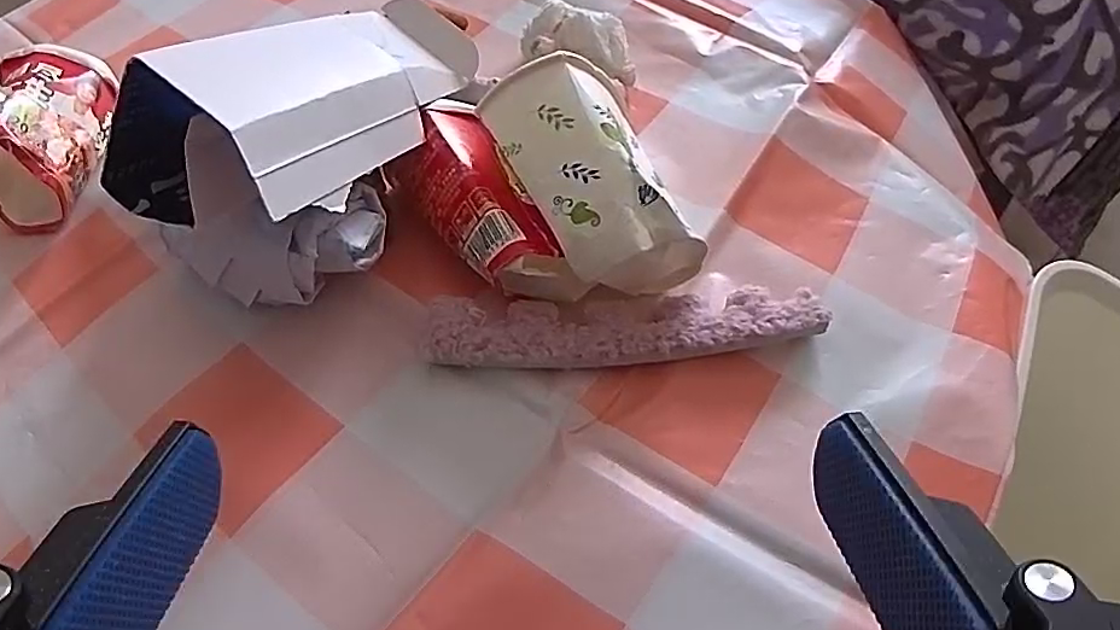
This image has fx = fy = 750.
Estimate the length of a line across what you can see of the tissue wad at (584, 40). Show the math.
Actual span ~ 5.4 cm
Edge pixels: (525, 25), (628, 52)
Apparent span = sqrt((628 - 525)**2 + (52 - 25)**2) = 106 px
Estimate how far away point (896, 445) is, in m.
0.23
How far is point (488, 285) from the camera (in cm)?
28.2
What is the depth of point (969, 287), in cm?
28.0
